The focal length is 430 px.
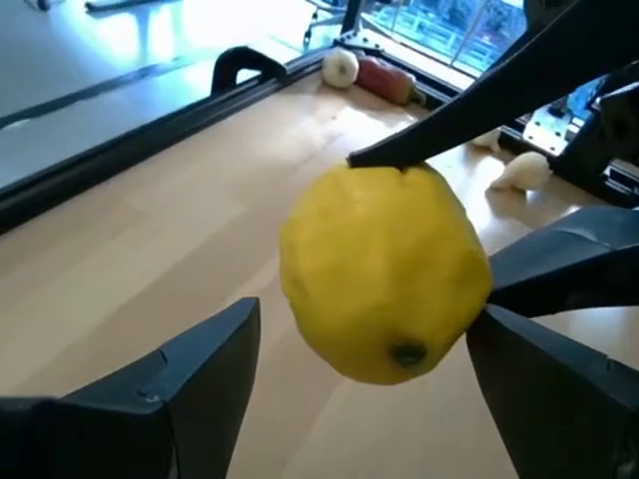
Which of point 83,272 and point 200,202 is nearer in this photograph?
point 83,272

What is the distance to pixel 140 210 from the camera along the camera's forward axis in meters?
0.331

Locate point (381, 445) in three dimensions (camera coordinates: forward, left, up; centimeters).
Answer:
(25.6, -3.7, -12.3)

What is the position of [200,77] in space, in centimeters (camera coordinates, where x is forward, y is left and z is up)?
(218.7, 60.7, 82.2)

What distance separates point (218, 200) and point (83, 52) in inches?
85.87

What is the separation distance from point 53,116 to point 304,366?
1846 millimetres

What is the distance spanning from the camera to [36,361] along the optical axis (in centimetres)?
23.5

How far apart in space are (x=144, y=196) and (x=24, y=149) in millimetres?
1521

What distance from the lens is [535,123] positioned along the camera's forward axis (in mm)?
606

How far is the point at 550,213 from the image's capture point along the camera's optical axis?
493 millimetres

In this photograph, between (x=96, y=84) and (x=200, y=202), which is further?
(x=96, y=84)

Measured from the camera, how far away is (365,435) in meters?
0.257

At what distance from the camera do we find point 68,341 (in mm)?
248

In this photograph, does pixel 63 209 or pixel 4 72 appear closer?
pixel 63 209

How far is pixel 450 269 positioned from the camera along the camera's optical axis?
0.091m

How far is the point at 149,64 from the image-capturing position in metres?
2.150

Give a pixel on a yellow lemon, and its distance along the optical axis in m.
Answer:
(385,272), 0.088 m

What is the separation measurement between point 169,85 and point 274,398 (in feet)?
6.905
